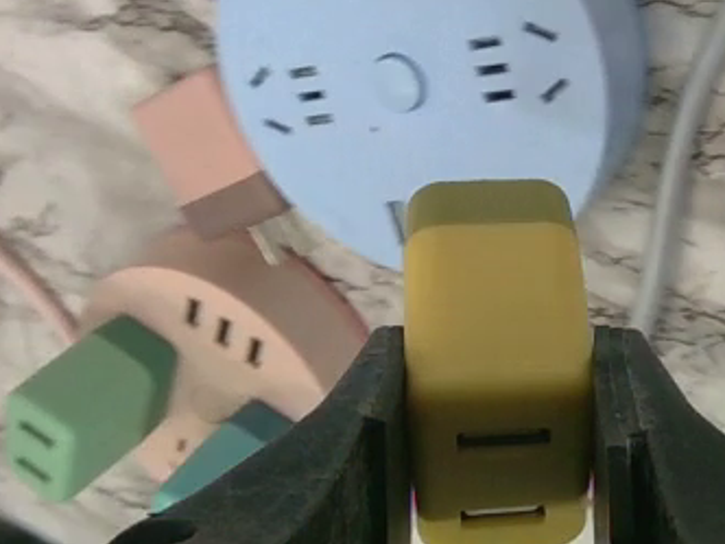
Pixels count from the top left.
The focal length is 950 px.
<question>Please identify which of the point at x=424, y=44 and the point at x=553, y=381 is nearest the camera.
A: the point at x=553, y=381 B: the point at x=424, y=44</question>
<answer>A</answer>
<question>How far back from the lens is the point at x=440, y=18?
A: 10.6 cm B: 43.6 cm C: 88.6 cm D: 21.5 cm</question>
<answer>D</answer>
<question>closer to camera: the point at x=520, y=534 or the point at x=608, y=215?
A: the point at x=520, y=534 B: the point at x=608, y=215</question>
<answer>A</answer>
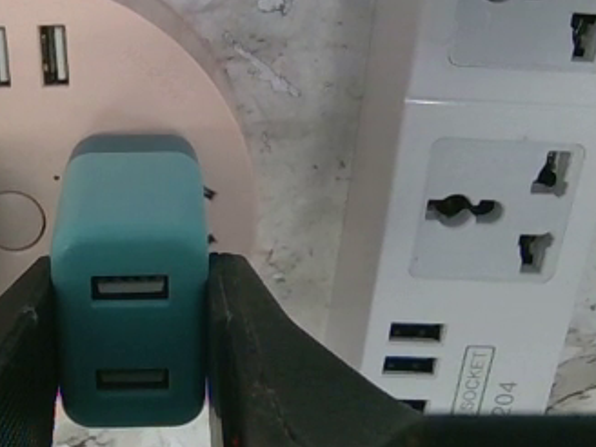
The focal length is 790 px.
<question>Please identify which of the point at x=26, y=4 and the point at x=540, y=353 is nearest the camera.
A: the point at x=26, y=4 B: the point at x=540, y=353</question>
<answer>A</answer>
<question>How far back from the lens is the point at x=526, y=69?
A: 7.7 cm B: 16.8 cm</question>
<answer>B</answer>
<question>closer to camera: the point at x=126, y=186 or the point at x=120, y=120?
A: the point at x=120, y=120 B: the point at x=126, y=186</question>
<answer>B</answer>
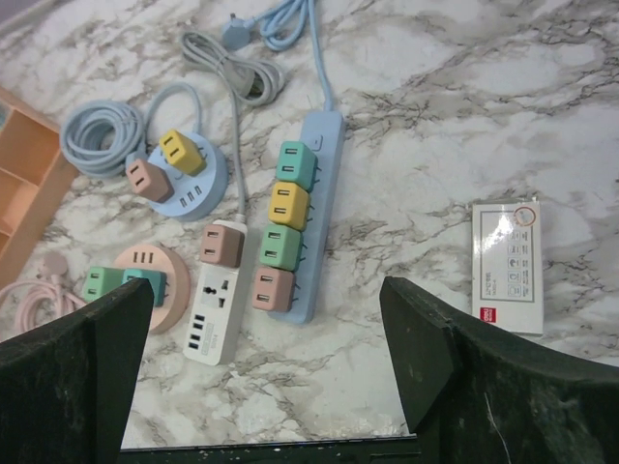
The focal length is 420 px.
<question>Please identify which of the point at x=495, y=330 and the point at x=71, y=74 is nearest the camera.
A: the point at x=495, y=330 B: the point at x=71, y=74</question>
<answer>A</answer>
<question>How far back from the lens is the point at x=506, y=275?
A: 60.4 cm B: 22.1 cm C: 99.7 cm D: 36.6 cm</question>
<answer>D</answer>
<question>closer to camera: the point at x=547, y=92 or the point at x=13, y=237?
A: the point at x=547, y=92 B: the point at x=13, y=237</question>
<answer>A</answer>
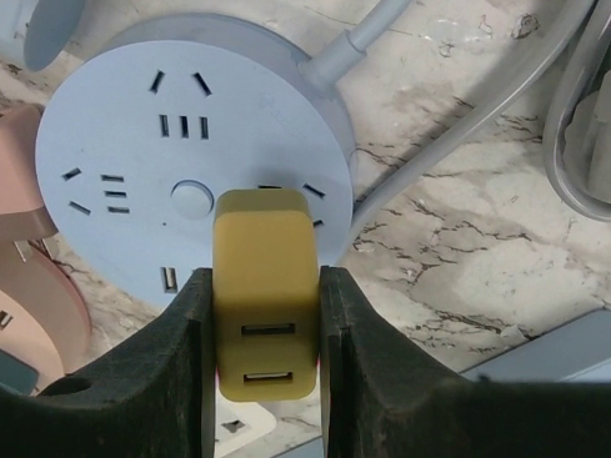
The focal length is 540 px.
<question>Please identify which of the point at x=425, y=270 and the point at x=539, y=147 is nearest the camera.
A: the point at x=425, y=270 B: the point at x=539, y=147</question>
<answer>B</answer>
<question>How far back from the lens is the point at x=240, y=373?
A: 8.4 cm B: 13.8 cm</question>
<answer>B</answer>
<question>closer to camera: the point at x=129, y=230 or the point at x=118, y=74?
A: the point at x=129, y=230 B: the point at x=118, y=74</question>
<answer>B</answer>
